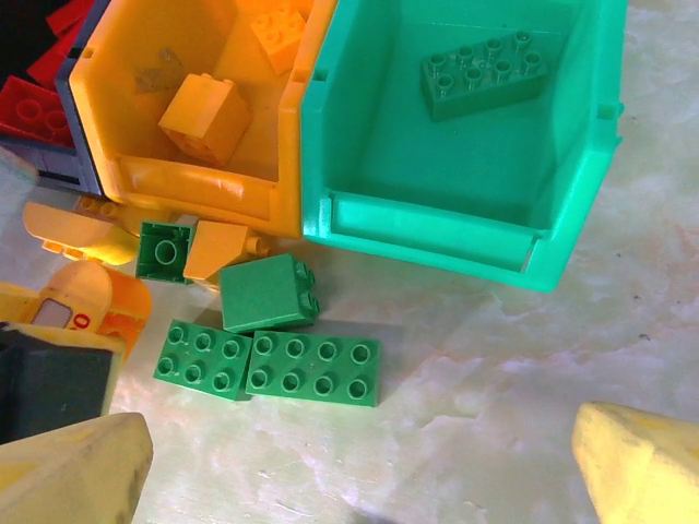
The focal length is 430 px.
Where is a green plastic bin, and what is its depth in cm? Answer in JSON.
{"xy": [482, 190], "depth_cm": 23.5}
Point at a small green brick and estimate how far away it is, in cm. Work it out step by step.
Pixel: (292, 365)
Endpoints: (250, 363), (378, 373)
Apparent size = √((378 − 250)² + (373 − 363)²) = 128 px
Physical size ≈ 6.4 cm
Distance from the camera = focal length × physical size / apparent size = 430 × 6.4 / 128 = 21.5 cm
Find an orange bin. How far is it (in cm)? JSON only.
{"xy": [232, 48], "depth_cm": 29.5}
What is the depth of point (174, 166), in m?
0.221
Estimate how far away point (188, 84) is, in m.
0.249
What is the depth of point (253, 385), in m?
0.203
